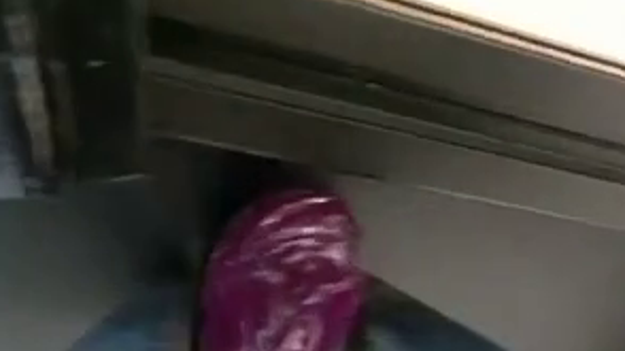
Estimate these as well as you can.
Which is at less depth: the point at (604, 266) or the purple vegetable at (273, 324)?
The purple vegetable at (273, 324) is the nearer one.

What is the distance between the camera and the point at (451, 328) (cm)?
Maybe 8.5cm.

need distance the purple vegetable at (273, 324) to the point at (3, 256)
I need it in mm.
About 46mm.

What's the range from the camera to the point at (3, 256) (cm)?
10.2cm or so.

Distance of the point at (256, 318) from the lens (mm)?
It's 89mm away.

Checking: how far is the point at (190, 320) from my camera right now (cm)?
The camera is 10.2cm from the point at (190, 320).

